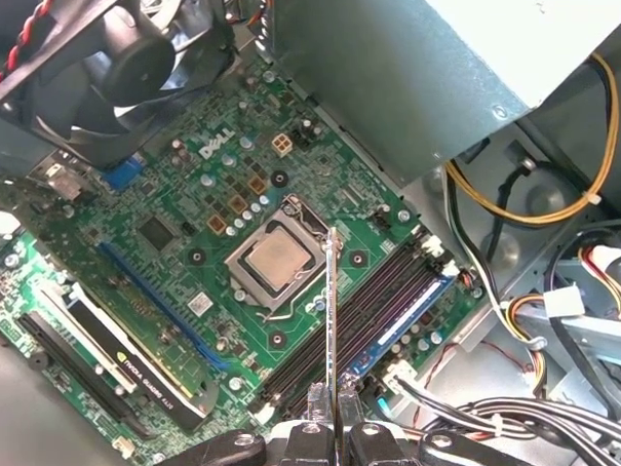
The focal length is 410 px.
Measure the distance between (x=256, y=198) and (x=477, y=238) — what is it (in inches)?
6.41

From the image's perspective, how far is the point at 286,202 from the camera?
27.4 cm

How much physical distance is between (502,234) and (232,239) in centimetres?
19.5

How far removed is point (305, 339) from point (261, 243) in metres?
0.069

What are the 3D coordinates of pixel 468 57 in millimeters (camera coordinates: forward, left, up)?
(147, -57, 63)

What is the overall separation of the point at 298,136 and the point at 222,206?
0.069 metres

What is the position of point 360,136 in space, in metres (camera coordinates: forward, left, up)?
(0.278, -0.034, 0.066)

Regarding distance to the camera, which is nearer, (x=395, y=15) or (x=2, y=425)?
(x=395, y=15)

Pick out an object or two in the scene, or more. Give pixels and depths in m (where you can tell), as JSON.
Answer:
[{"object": "processor", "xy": [278, 260], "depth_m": 0.266}, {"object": "ram", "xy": [332, 299]}, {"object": "motherboard", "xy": [186, 186], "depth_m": 0.271}]

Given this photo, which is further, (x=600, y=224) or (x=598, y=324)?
(x=600, y=224)

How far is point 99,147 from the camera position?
0.196 meters

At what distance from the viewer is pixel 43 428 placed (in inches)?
8.91

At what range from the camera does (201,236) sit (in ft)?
0.882

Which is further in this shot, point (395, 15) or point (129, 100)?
point (129, 100)

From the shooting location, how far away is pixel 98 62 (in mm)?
157

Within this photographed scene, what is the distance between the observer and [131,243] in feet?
0.867

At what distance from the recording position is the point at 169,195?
0.269 metres

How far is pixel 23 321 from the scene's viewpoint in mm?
244
